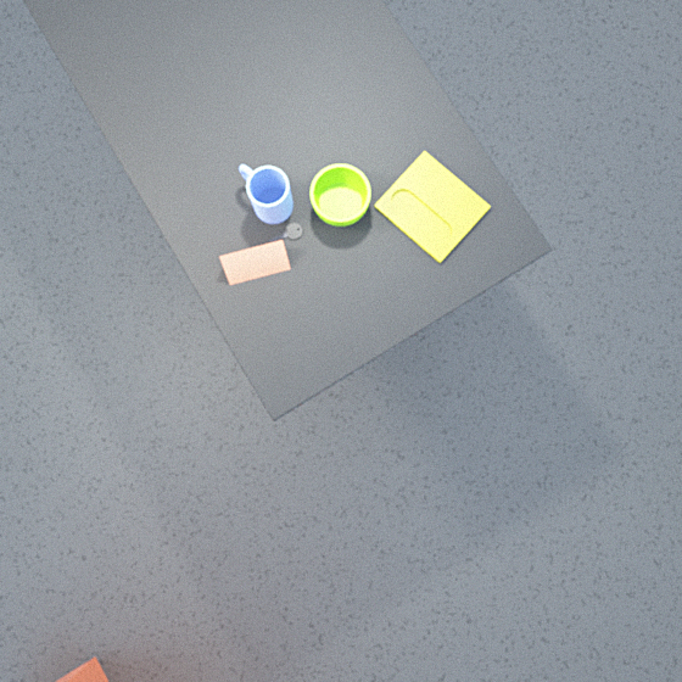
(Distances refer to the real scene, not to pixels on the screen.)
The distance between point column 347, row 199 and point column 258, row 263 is 8in.
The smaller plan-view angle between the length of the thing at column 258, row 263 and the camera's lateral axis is 15 degrees.
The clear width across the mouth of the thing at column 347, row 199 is 4in.
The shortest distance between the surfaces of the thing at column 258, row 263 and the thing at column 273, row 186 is 2in.
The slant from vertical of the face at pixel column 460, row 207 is 90 degrees.
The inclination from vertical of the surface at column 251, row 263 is 39 degrees.
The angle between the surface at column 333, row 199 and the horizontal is 0 degrees.
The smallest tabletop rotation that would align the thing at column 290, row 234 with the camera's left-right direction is 23 degrees.
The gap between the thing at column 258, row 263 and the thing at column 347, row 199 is 3in.
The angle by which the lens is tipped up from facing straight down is 8 degrees.
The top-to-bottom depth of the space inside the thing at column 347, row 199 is 2in.
